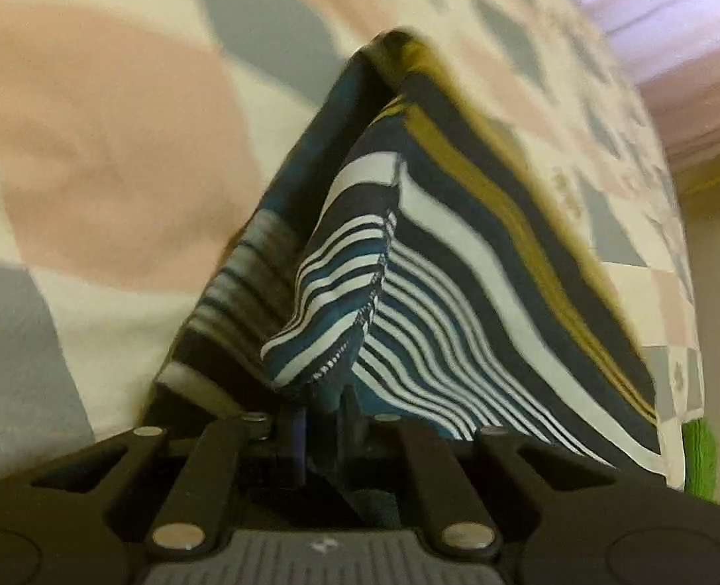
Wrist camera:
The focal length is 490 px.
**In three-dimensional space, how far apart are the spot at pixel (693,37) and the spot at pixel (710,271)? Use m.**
1.012

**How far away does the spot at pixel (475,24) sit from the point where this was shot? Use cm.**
51.0

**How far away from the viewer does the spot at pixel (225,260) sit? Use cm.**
21.1

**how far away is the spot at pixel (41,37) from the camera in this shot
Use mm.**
166

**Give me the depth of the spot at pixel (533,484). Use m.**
0.075

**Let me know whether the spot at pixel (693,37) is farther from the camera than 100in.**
no

